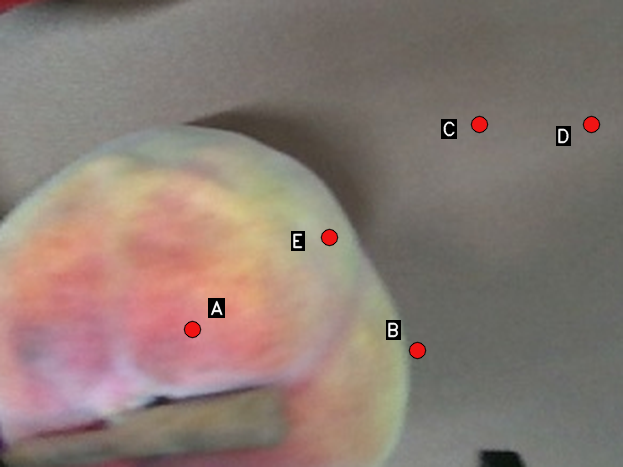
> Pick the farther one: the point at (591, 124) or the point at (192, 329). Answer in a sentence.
Looking at the point at (591, 124) and the point at (192, 329), the one further back is the point at (591, 124).
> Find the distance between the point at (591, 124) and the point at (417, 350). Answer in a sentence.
The estimated distance from the point at (417, 350) to the point at (591, 124) is 2.5 inches.
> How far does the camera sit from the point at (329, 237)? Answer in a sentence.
The distance between the camera and the point at (329, 237) comes out to 5.2 inches.
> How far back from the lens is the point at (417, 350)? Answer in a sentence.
The point at (417, 350) is at a depth of 7.6 inches.
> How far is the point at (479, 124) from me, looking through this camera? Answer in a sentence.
The point at (479, 124) appears at a camera distance of 6.8 inches.
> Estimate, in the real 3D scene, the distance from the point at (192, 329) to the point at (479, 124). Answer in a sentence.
The vector from the point at (192, 329) to the point at (479, 124) has a length of 3.2 inches.
